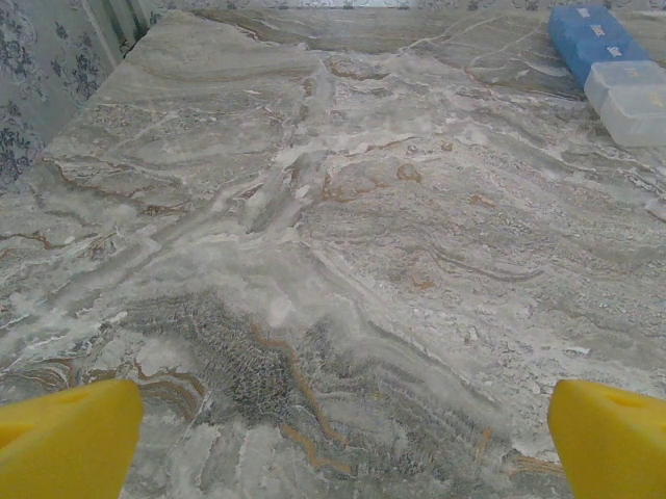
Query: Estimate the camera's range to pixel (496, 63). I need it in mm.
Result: 303
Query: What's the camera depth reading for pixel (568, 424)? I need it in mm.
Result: 85
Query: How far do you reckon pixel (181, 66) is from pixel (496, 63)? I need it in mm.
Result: 246
